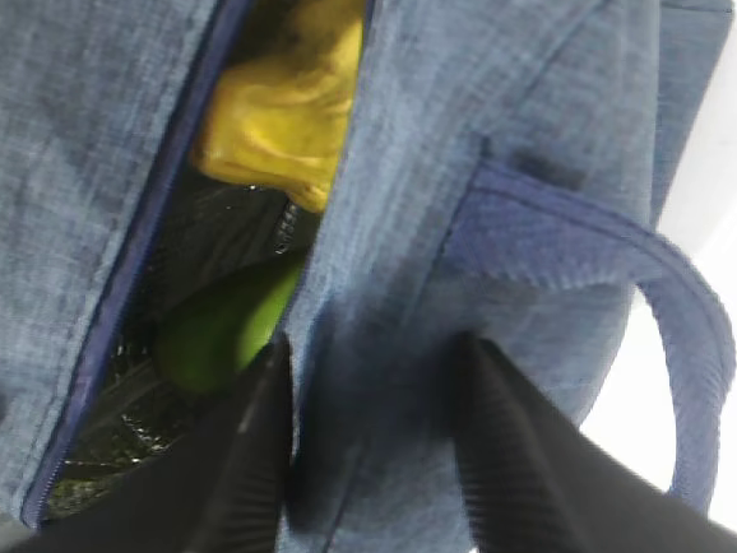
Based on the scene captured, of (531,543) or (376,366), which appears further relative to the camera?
(376,366)

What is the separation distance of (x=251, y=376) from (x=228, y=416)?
1.2 centimetres

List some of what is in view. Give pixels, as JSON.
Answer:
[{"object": "pear", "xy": [287, 110]}, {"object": "cucumber", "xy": [223, 330]}]

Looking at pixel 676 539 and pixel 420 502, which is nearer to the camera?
pixel 676 539

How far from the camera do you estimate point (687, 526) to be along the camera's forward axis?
2.57 inches

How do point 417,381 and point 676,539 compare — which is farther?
point 417,381

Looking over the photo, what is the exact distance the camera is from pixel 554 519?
68mm

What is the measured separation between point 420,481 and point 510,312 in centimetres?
3.8

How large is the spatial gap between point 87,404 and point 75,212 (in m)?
0.05

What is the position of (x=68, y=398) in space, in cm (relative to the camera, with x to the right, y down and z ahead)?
(-7.0, 2.8, 15.0)

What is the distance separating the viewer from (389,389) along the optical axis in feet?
0.37

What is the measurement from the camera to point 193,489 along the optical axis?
0.240 ft

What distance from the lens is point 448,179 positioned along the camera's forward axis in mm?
100

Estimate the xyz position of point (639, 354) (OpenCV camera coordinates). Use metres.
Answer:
(0.105, 0.030, 0.244)

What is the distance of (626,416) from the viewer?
0.25 metres

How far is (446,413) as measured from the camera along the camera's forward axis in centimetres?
12.0

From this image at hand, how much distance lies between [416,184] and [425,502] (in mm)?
65

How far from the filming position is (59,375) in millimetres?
145
